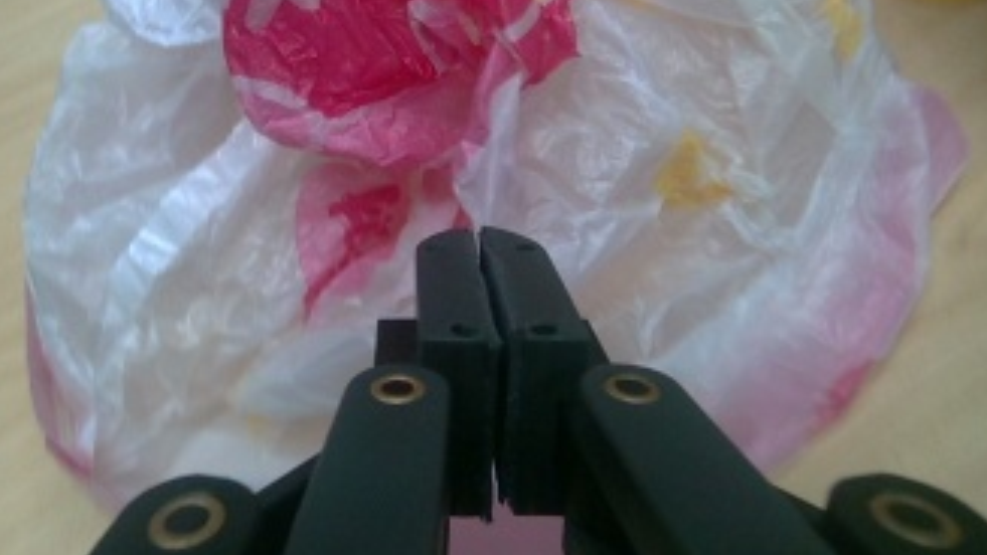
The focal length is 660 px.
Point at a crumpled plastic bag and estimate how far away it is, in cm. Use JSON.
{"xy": [475, 113], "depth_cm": 11.9}
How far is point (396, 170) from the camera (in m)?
0.151
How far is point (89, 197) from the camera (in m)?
0.167
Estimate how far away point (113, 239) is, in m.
0.161
